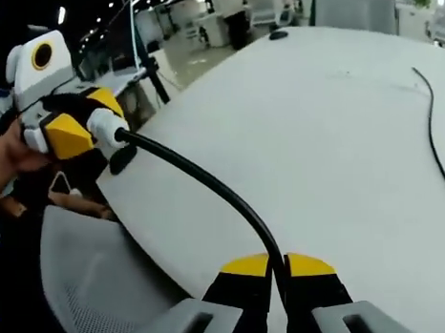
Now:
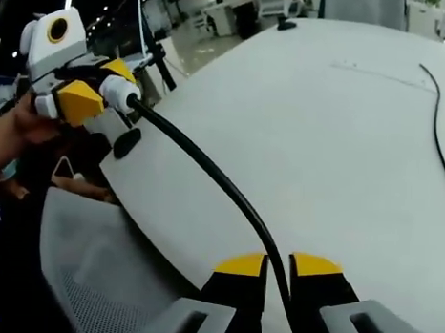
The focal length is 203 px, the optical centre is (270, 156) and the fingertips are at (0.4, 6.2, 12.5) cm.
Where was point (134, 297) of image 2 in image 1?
[135, 312]
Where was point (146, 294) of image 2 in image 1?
[146, 307]
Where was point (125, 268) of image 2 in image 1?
[126, 283]
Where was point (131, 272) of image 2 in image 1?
[132, 287]
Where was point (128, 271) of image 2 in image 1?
[129, 286]
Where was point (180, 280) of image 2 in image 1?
[178, 292]
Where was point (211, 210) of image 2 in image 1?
[208, 223]
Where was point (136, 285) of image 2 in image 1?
[136, 300]
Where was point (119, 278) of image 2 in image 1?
[120, 293]
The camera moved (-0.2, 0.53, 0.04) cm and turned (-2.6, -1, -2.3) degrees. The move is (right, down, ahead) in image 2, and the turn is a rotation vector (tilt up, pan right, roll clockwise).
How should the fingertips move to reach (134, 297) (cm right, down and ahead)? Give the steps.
In image 1: (135, 312)
Lens distortion: too large to triangulate
Depth by eye ≈ 16.6 cm
Right of the camera ≈ -17.5 cm
Down from the camera ≈ 18.0 cm
Offset = (right, down, depth) - fingertips = (-17.5, 18.0, 16.6) - (0.4, 6.2, 12.5) = (-17.9, 11.8, 4.1) cm
Is that point where the fingertips would close? no
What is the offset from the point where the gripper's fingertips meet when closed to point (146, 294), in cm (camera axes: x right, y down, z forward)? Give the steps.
In image 1: (146, 307)
Lens distortion: too large to triangulate
Depth by eye ≈ 18.5 cm
Right of the camera ≈ -16.6 cm
Down from the camera ≈ 18.5 cm
Offset = (right, down, depth) - fingertips = (-16.6, 18.5, 18.5) - (0.4, 6.2, 12.5) = (-17.0, 12.3, 6.0) cm
Is that point where the fingertips would close? no
